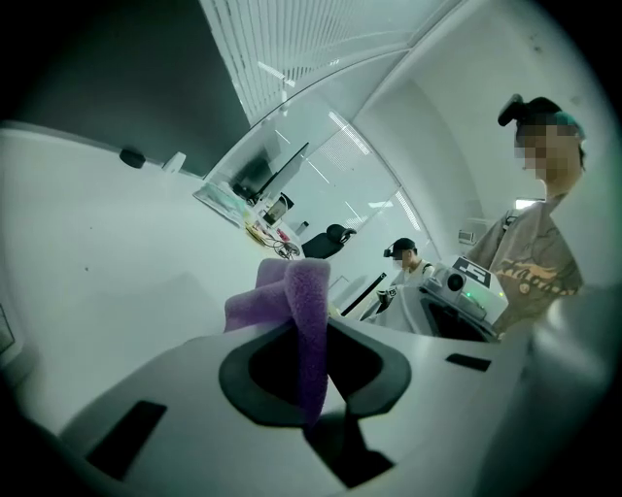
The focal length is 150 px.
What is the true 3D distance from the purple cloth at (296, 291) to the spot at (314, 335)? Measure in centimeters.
approx. 3.1 centimeters
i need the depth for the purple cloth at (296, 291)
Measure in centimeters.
approx. 9.2 centimeters
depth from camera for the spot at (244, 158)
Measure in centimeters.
approx. 58.0 centimeters
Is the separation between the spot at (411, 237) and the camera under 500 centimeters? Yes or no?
yes
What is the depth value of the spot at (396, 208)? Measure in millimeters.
approx. 2002 millimeters
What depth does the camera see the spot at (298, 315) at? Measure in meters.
approx. 0.089 meters
